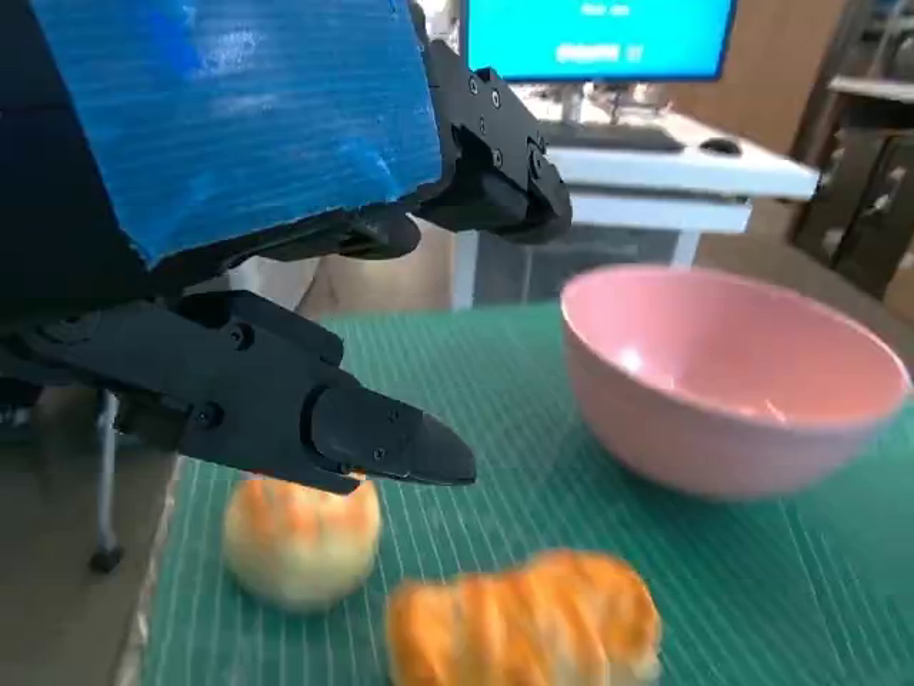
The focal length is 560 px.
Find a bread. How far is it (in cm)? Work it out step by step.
Position in the image: (563, 620)
Edges: (386, 618), (659, 618)
Span in pixels = 659 - 386 = 273 px
Actual span ≈ 10.9 cm
Distance from the camera = focal length · actual span / span in pixels = 560 · 10.9 / 273 = 22.4 cm
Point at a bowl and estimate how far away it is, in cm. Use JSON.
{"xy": [721, 385], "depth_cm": 40.4}
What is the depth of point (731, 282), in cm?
39.8
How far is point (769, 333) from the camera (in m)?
0.389
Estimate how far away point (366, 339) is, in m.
0.487
